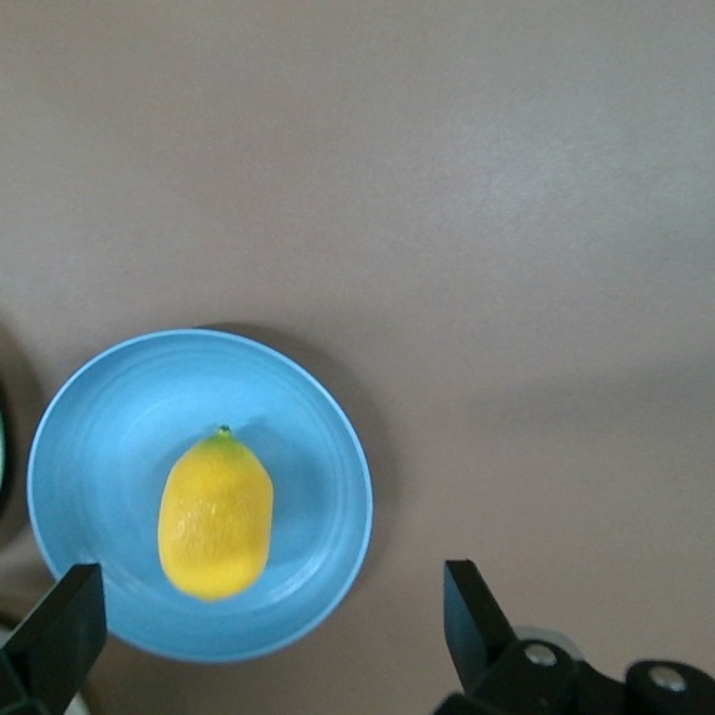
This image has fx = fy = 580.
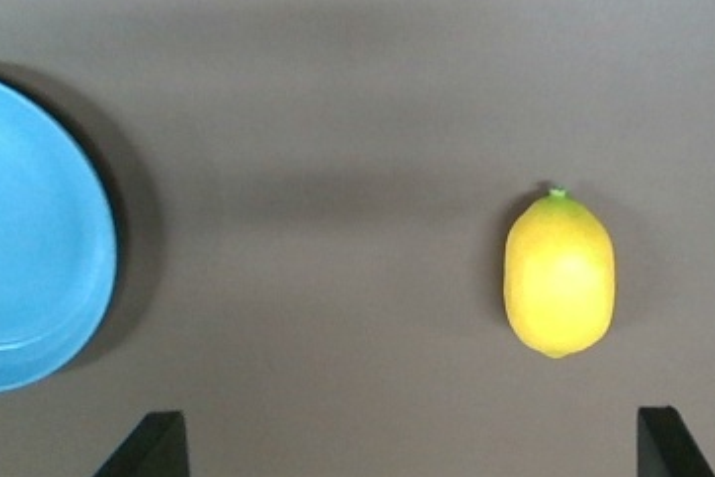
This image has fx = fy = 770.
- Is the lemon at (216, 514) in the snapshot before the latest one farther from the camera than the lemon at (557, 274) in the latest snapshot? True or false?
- false
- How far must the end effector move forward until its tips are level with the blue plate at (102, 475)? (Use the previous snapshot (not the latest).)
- 174 mm
